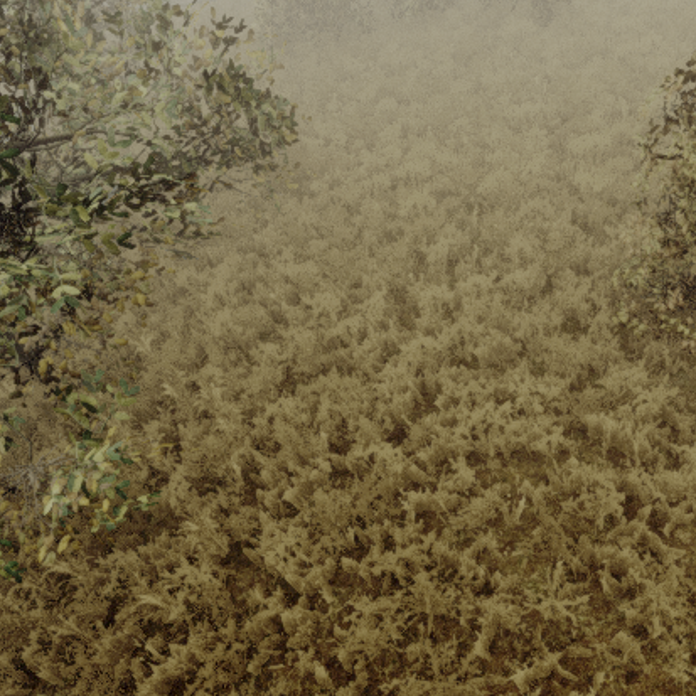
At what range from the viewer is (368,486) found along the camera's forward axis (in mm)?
5265

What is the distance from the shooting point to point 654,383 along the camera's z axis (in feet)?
17.2

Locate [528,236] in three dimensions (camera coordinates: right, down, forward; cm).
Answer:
(263, -160, 762)

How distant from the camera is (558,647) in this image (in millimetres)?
4166

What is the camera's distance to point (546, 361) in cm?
602

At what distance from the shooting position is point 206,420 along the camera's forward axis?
6672mm

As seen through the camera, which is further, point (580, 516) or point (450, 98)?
point (450, 98)

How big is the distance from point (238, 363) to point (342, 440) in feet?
6.76

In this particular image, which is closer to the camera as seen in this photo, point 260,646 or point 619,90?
point 260,646

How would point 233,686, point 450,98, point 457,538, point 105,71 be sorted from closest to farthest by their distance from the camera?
point 233,686 → point 457,538 → point 450,98 → point 105,71

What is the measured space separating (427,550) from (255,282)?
18.5ft

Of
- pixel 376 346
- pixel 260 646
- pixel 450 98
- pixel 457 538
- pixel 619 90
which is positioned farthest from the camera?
pixel 450 98

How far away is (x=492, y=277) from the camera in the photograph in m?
7.00

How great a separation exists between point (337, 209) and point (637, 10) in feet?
31.3

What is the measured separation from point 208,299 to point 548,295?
481cm

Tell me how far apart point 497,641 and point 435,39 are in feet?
48.1

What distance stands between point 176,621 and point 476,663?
290 cm

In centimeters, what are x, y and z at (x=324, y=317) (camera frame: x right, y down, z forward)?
(-29, -40, 748)

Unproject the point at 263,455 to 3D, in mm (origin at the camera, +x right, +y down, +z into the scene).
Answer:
(-965, 1286, 6472)

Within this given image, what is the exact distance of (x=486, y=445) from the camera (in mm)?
5587

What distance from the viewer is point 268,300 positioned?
827 centimetres

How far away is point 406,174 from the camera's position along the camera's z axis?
10.2 meters

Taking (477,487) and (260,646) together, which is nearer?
(260,646)
